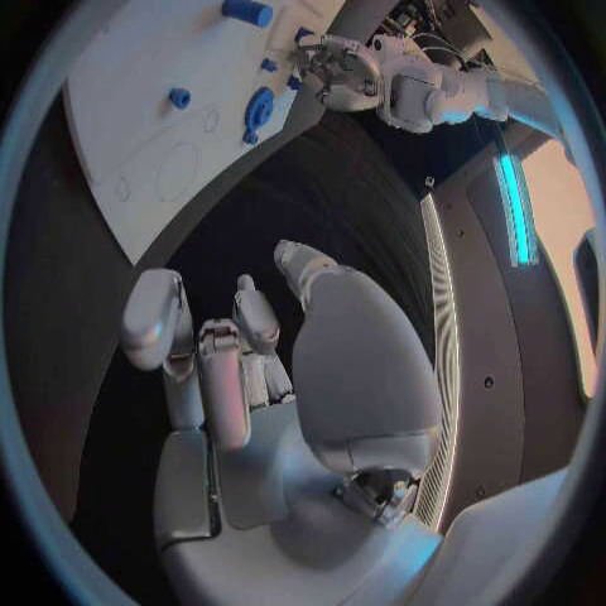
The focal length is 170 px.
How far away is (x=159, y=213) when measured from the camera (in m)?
0.155

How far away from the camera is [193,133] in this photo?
127mm

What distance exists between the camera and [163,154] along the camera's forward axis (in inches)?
4.25

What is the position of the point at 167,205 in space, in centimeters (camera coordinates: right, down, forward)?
(-16.0, -9.7, 16.0)

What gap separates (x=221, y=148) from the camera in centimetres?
19.3

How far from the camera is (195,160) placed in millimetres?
161

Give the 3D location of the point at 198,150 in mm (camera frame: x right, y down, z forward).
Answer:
(-120, -148, 155)

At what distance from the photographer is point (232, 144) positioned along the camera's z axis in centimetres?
21.1

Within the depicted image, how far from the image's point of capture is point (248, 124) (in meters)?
0.199

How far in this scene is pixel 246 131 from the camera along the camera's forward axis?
21.5cm

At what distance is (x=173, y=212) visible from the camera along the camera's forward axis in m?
0.180
